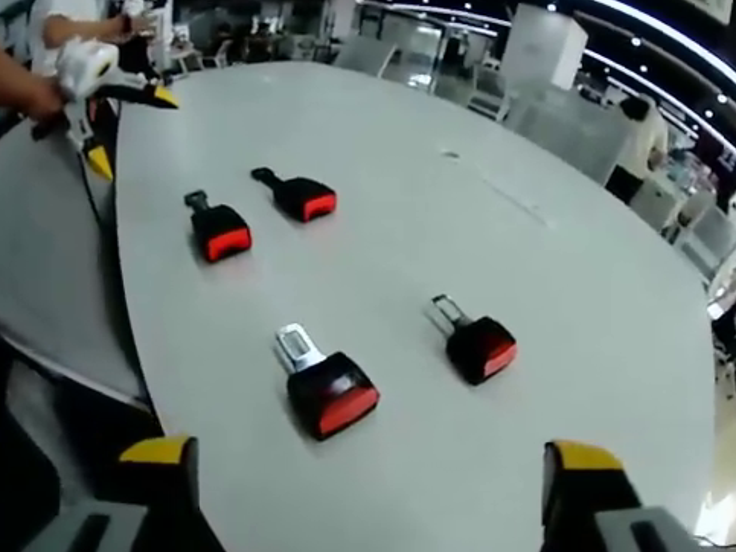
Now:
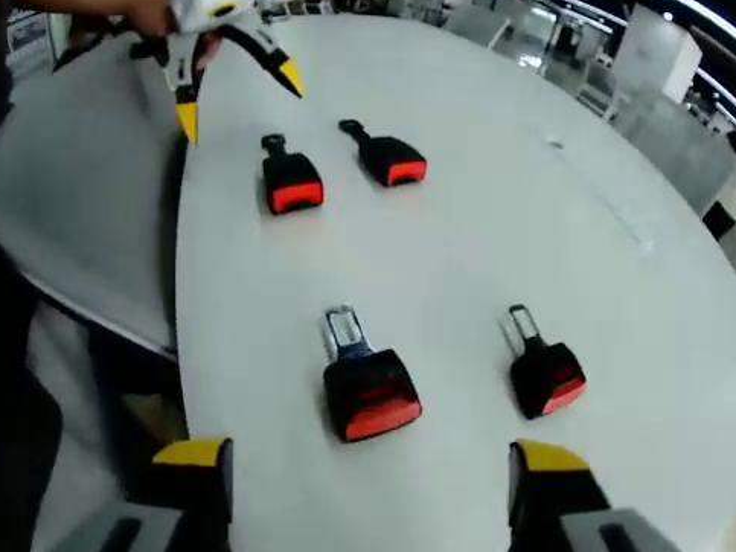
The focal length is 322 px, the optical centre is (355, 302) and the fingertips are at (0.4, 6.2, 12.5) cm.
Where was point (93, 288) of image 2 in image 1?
[63, 346]
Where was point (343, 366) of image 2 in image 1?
[302, 375]
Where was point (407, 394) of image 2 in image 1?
[363, 384]
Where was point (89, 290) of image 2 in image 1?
[59, 347]
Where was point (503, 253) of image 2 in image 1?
[418, 257]
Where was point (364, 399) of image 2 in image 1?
[328, 396]
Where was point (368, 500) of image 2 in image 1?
[354, 485]
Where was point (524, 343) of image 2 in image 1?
[452, 325]
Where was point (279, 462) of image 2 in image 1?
[267, 470]
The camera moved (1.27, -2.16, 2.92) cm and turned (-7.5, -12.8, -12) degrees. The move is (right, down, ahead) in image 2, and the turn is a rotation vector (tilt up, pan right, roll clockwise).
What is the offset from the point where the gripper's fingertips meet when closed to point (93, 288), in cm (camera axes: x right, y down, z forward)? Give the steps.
Match in image 1: (63, 346)
Lens distortion: too large to triangulate
Depth ≈ 15.5 cm
Right of the camera ≈ -16.7 cm
Down from the camera ≈ -0.9 cm
From the fingertips = (right, down, depth) - fingertips = (-16.7, -0.9, 15.5) - (0.4, 6.2, 12.5) = (-17.1, -7.1, 3.0) cm
Between the fingers? no
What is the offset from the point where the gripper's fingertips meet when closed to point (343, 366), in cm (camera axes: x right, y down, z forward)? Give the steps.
Match in image 1: (302, 375)
Lens distortion: small
With the camera's turn undone = (302, 375) rotated by (7.5, 12.8, 12) degrees = (365, 326)
Parallax in y = 326 - 366 = -40 px
Pixels from centre = 326 - 302 = 24 px
Depth = (focal length × move down - pixels from centre × move ahead) / parallax = (322 × (-2.16) - 24 × 2.92) / (-40) = (-695.52 - 70.08) / (-40) = -765.6 / (-40) = 19.1 cm
Right of the camera = (x - centre x) × depth / focal length = (343 - 355) × 19.1 / 322 = -0.7 cm
Down from the camera = (y - centre y) × depth / focal length = (366 - 302) × 19.1 / 322 = 3.8 cm
From the fingertips = (right, down, depth) - fingertips = (-0.7, 3.8, 19.1) - (0.4, 6.2, 12.5) = (-1.1, -2.4, 6.6) cm
Between the fingers? no
